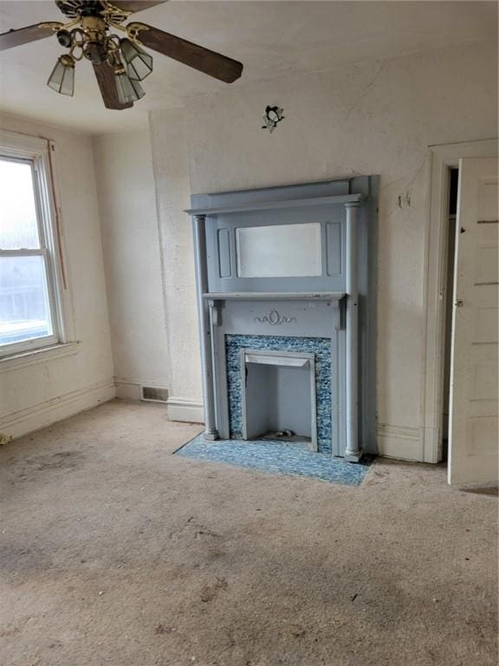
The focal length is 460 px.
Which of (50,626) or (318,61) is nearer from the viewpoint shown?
(50,626)

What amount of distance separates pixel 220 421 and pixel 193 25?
248 cm

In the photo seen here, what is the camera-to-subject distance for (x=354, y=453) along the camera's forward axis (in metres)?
2.98

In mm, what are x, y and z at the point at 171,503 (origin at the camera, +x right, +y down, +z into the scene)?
(-440, 966, 2584)

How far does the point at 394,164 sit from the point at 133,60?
69.1 inches

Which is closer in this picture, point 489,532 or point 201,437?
point 489,532

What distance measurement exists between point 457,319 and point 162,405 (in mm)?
2775

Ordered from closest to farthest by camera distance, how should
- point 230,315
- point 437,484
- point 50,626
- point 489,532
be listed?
point 50,626 < point 489,532 < point 437,484 < point 230,315

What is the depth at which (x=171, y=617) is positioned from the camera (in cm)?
178

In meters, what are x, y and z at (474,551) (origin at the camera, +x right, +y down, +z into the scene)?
(1.03, 1.00, 2.09)

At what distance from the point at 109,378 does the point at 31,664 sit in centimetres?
307

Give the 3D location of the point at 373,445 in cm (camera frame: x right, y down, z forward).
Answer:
(84, 75, 306)

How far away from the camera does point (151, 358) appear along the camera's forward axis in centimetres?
434

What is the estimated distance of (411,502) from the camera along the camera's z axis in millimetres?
2498

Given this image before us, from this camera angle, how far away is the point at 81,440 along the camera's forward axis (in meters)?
3.54

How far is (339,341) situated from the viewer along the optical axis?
9.74 feet

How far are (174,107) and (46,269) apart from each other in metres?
1.70

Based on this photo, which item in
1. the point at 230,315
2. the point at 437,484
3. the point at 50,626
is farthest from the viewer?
the point at 230,315

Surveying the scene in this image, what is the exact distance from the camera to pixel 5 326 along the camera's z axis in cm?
361

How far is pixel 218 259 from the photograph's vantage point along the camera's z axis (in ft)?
10.6

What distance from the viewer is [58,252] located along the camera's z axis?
3.92 meters

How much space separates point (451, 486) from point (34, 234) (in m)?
3.60
